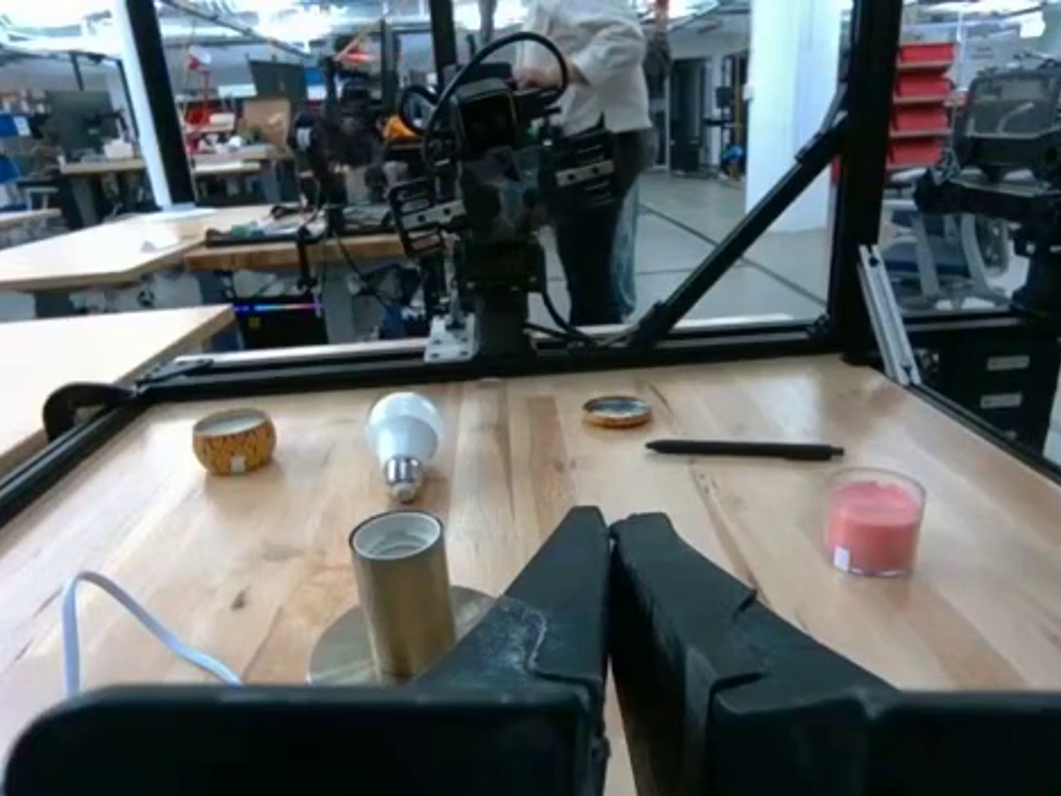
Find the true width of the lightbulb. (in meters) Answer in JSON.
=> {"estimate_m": 0.049}
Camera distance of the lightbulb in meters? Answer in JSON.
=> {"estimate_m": 0.525}
